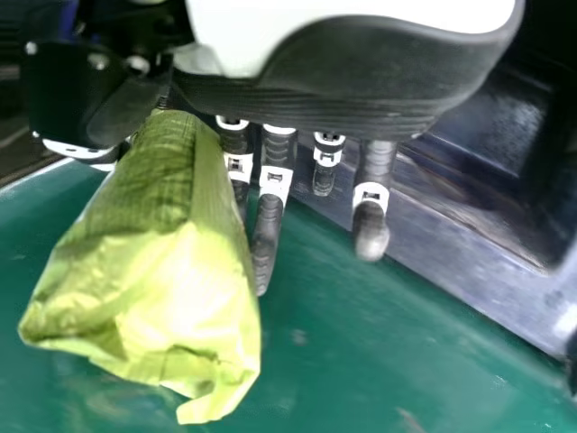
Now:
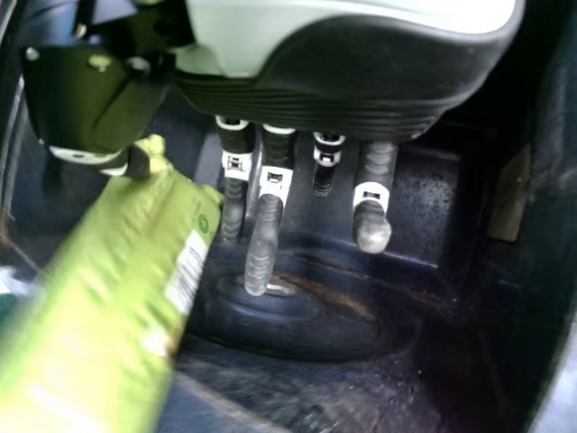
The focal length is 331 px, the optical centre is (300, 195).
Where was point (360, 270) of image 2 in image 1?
[451, 165]
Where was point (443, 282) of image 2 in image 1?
[518, 192]
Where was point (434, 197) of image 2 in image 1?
[523, 118]
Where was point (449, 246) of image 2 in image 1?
[528, 163]
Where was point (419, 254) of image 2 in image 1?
[502, 164]
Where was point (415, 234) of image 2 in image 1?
[502, 146]
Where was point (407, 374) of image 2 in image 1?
[499, 220]
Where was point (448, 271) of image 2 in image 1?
[524, 184]
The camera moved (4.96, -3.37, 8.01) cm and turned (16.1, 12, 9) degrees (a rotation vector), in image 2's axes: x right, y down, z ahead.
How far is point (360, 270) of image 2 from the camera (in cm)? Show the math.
In image 1: (451, 165)
Lens distortion: too large to triangulate
Estimated depth ≈ 42.6 cm
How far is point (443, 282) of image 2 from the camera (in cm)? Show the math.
In image 1: (518, 192)
Lens distortion: too large to triangulate
Estimated depth ≈ 39.5 cm
